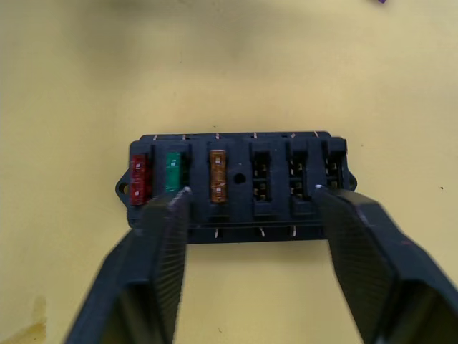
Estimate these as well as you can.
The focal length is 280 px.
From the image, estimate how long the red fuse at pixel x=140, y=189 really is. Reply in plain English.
Taking its longest dimension, the red fuse at pixel x=140, y=189 measures about 2.0 cm.
